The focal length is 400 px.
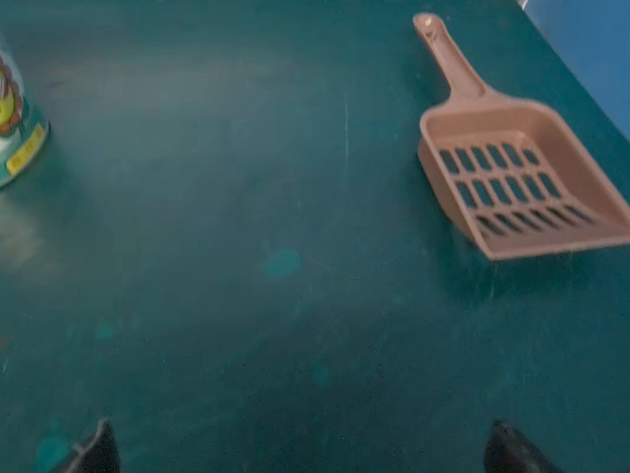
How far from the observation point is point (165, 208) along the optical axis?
0.22 meters

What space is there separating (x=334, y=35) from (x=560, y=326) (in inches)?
10.29

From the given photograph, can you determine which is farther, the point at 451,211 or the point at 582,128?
the point at 582,128

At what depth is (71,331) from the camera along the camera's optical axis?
0.593 ft

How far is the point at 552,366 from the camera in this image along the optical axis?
0.20 meters

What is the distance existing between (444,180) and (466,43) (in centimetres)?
18.6

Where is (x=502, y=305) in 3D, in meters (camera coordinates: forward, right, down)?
(0.212, 0.096, 0.032)

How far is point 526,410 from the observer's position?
0.607 feet

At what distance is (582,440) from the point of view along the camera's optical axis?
0.18 meters

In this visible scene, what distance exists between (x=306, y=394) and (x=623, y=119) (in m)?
0.32

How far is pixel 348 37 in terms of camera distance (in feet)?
1.11

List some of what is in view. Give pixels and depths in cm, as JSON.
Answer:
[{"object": "brown slotted scoop", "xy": [520, 182], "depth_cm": 24.2}]

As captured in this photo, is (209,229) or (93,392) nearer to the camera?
(93,392)

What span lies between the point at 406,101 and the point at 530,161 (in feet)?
0.30

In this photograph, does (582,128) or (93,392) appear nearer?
(93,392)

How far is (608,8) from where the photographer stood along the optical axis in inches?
13.34

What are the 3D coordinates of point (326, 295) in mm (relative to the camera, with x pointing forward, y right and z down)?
(205, 5, 27)

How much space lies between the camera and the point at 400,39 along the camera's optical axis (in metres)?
0.34
